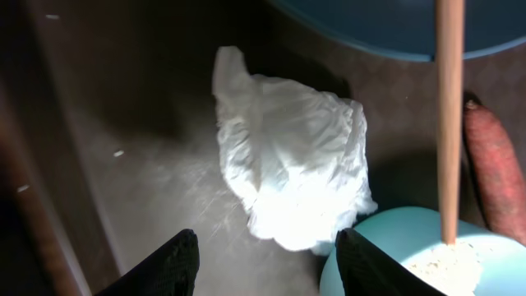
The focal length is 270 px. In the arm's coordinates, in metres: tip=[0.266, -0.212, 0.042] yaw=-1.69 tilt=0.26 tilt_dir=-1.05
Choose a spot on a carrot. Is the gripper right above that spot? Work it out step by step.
Carrot: pixel (490, 147)
Where the gripper would land: (249, 201)
Offset right in the picture ≈ 0.133 m
Offset up in the picture ≈ 0.019 m
Picture right, in the arm's axes = (cos(yaw), sin(yaw)) = (cos(-1.69), sin(-1.69)) = (-0.119, -0.993)
Picture up, in the arm's axes = (-sin(yaw), cos(yaw)) = (0.993, -0.119)
Move = offset right × picture right + offset up × picture up = 0.133 × (-0.119, -0.993) + 0.019 × (0.993, -0.119) = (0.003, -0.134) m
Goal = tip + move = (0.266, -0.212) + (0.003, -0.134) = (0.269, -0.346) m
Distance to move = √(0.003² + (-0.134)²) = 0.134 m
Lined up (within 0.02 m)? 0.134 ≥ 0.02, so no
